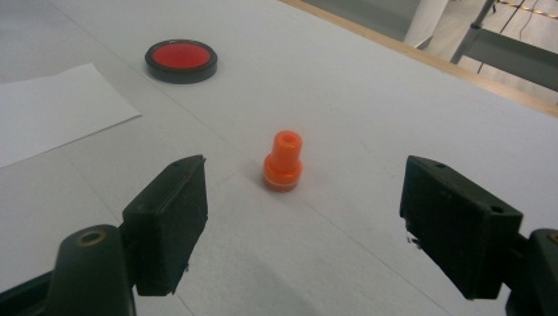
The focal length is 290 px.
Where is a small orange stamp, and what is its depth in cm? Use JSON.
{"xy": [283, 162], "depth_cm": 18.1}
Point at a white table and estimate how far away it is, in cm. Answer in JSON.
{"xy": [369, 86], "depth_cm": 31.4}
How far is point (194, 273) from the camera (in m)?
0.150
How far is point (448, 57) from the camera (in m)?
2.012
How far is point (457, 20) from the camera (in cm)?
268.8
